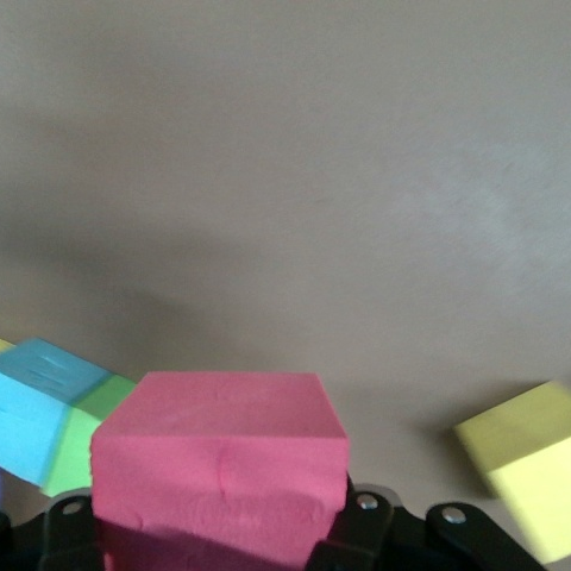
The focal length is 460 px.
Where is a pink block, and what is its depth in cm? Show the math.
Position in the image: (219, 469)
Edges: (93, 471), (346, 471)
Apparent size = 346 − 93 = 253 px
Real size ≈ 5.9 cm
Depth = focal length × real size / apparent size = 460 × 5.9 / 253 = 10.7 cm
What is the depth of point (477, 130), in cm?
27.3
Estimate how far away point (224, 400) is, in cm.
13.4
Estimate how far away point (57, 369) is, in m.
0.30
